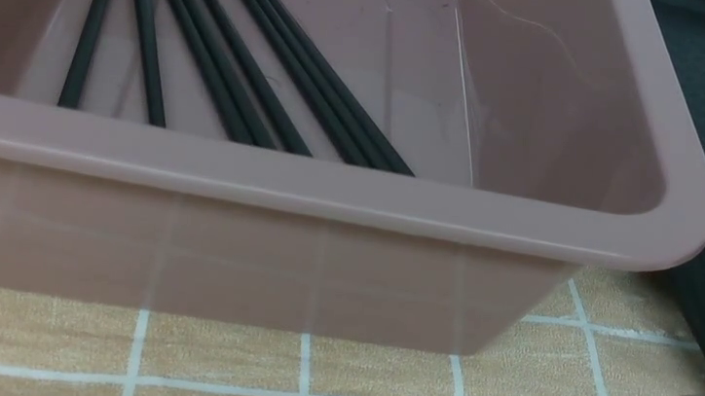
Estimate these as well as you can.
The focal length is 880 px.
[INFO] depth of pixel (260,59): 35.5 centimeters.
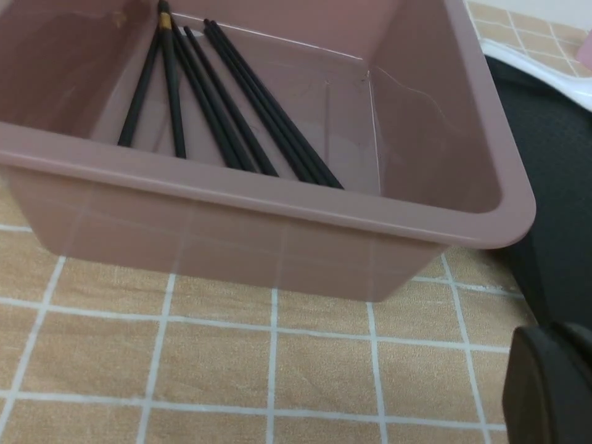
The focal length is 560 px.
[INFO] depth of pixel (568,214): 35.0 centimeters.
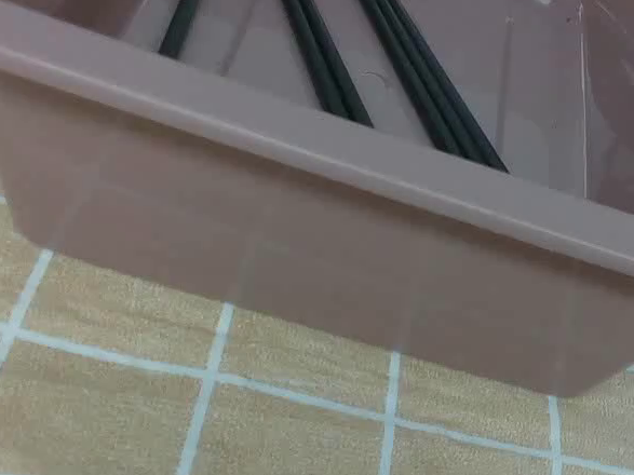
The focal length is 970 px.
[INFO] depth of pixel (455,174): 18.2 centimeters.
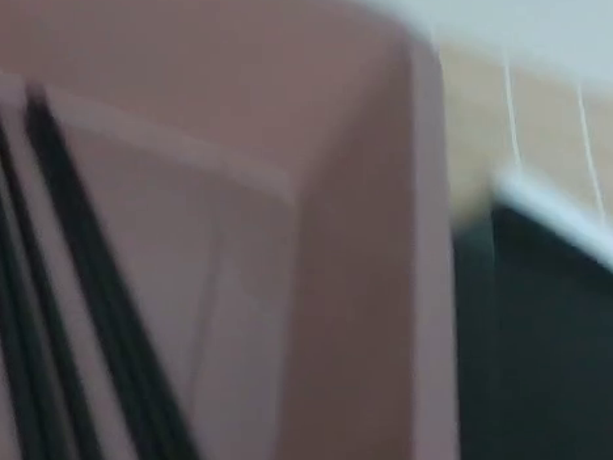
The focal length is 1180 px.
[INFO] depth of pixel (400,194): 42.5 centimeters.
